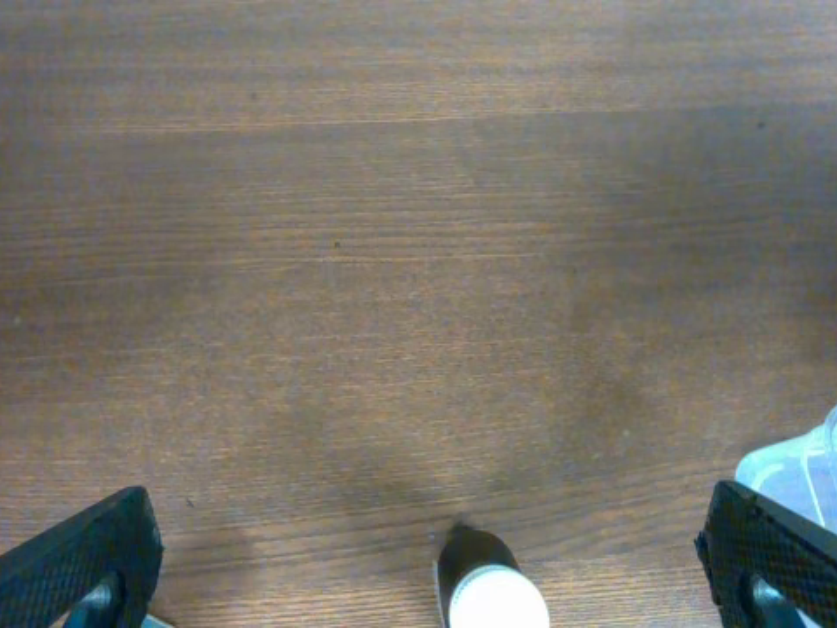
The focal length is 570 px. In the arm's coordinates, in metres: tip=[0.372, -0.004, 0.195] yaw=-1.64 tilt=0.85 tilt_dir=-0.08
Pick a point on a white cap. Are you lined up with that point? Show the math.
White cap: pixel (497, 599)
Spot straight below the gripper: (429, 538)
Error right in the picture: about 0.021 m
Error up in the picture: about -0.020 m
Picture right, in the arm's axes = (cos(yaw), sin(yaw)) = (cos(-1.64), sin(-1.64)) = (-0.069, -0.998)
Picture up, in the arm's axes = (-sin(yaw), cos(yaw)) = (0.998, -0.069)
Move = error right * picture right + error up * picture up = 0.021 * (-0.069, -0.998) + (-0.020) * (0.998, -0.069) = (-0.021, -0.020) m
New position = tip + move = (0.372, -0.004) + (-0.021, -0.020) = (0.351, -0.024) m
Length of the move = sqrt((-0.021)^2 + (-0.020)^2) = 0.029 m
Lined up (within 0.02 m)? 0.029 >= 0.02, so no
